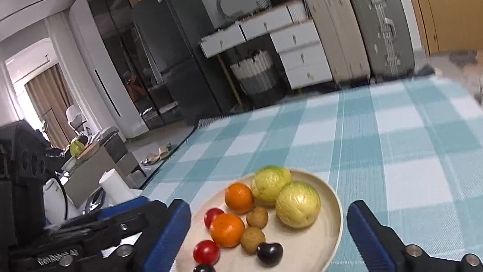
**Would the dark plum @ (269, 253) go between two walls 43 millimeters apart? Answer yes or no.**
Yes.

**How far does the camera sit from the dark plum @ (269, 253)?**
Around 208 millimeters.

